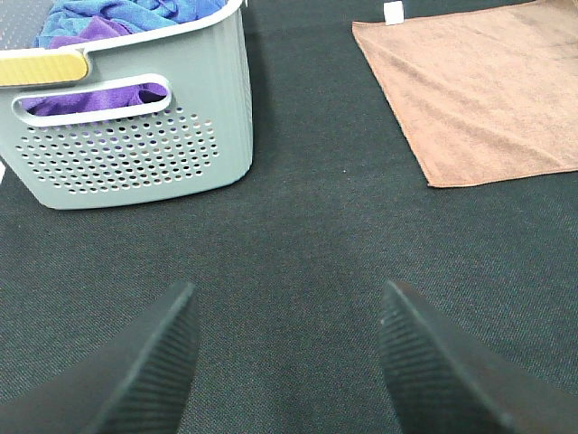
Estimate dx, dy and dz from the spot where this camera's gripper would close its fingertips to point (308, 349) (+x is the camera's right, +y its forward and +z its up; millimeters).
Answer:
(17, 237, -90)

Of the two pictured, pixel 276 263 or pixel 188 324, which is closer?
pixel 188 324

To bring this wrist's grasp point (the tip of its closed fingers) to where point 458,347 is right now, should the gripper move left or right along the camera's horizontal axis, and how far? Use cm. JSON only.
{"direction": "right", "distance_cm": 3.2}

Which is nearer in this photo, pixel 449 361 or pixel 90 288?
pixel 449 361

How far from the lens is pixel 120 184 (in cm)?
43.2

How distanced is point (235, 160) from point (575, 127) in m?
0.39

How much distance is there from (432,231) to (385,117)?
0.17m

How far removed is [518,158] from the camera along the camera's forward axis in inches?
19.07

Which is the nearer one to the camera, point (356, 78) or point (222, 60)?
point (222, 60)

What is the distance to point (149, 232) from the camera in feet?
1.44

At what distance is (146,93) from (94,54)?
6.4 centimetres

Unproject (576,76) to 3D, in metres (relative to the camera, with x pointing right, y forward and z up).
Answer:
(0.367, 0.571, 0.153)

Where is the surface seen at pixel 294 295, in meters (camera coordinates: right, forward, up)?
(0.007, 0.389, -0.085)

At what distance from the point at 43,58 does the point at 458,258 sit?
1.212 ft

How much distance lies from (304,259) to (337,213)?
0.206 ft

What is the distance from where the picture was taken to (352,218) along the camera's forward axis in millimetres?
440

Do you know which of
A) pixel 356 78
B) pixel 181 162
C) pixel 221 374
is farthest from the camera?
pixel 356 78

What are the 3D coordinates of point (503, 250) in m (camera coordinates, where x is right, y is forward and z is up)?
(0.197, 0.410, -0.049)

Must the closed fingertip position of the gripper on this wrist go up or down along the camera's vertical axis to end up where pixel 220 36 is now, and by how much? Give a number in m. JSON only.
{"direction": "up", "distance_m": 0.152}

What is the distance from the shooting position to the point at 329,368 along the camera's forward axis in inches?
13.69

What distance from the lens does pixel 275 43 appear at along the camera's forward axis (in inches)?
25.47

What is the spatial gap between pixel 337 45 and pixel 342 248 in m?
0.34

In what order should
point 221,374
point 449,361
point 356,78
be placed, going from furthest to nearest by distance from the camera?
point 356,78, point 221,374, point 449,361

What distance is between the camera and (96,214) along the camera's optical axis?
457 mm

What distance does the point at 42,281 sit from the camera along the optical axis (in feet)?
1.34

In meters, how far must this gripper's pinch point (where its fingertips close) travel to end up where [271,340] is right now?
0.26

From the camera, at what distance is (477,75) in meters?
0.58
